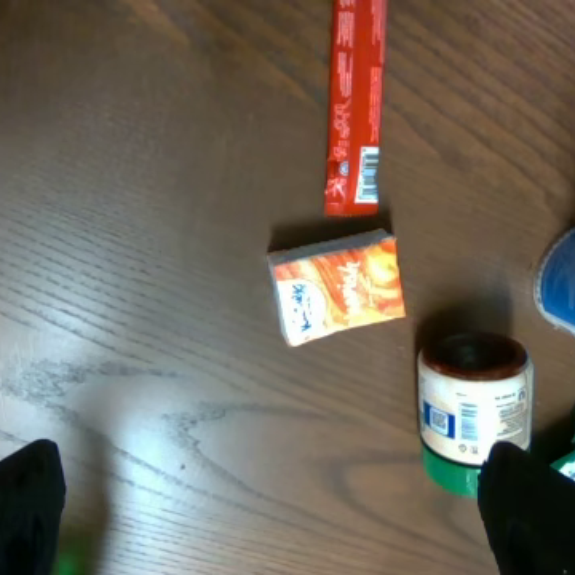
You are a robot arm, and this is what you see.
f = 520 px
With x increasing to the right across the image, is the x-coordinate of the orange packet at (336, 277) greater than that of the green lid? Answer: no
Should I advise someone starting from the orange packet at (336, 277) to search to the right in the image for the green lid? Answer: yes
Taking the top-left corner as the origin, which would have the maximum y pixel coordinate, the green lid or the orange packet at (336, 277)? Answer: the green lid
